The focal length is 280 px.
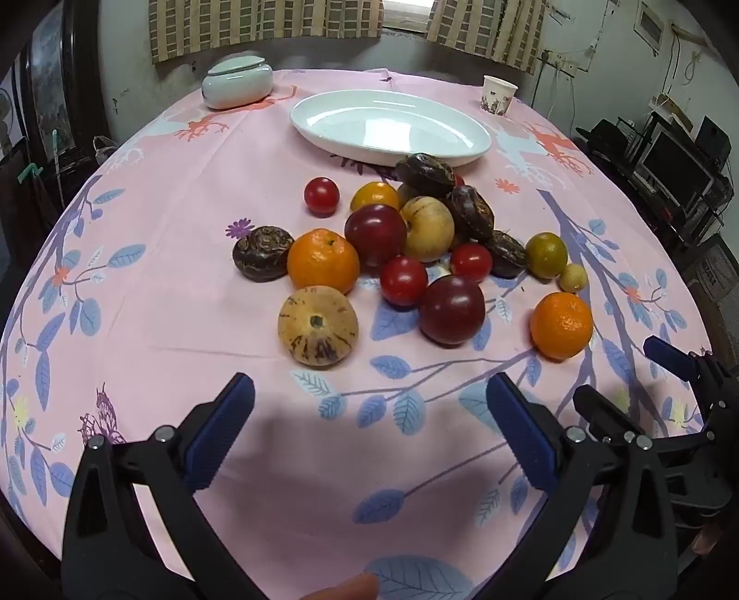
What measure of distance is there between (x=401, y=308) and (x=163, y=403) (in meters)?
0.16

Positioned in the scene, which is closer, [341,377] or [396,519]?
[396,519]

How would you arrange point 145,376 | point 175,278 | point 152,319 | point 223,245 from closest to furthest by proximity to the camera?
point 145,376
point 152,319
point 175,278
point 223,245

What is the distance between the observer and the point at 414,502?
112 millimetres

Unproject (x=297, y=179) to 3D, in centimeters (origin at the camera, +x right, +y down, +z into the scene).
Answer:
(-7.0, -11.1, 25.4)

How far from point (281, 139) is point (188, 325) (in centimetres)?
25.6

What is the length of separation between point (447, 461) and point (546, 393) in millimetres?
82

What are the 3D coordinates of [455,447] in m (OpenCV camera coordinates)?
(0.046, 0.082, 0.130)

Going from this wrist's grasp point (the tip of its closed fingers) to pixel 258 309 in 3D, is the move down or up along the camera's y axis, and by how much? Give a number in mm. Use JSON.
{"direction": "up", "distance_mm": 25}

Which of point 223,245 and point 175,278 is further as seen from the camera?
point 223,245

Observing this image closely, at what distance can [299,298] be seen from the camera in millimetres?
139

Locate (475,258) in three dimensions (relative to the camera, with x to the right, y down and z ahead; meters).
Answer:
(0.073, -0.024, 0.186)

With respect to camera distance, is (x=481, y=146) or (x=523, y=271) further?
(x=481, y=146)

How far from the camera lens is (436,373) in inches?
6.11

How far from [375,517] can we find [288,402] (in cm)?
7.6

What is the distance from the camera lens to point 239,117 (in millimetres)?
347

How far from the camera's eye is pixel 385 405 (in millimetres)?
142

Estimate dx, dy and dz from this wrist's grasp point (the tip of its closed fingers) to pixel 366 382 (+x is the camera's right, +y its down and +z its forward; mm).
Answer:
(-1, 14, 18)

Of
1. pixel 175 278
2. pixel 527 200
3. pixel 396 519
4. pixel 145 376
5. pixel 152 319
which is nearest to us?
pixel 396 519

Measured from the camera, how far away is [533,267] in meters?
0.20

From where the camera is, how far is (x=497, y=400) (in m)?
0.10

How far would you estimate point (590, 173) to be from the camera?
1.181ft

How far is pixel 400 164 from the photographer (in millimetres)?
206

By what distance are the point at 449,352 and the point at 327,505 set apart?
0.364ft

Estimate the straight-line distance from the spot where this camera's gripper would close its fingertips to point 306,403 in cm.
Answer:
4.1

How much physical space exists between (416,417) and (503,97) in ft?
1.89

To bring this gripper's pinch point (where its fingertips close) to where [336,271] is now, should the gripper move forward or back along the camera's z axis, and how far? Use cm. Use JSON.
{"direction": "forward", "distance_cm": 2.9}
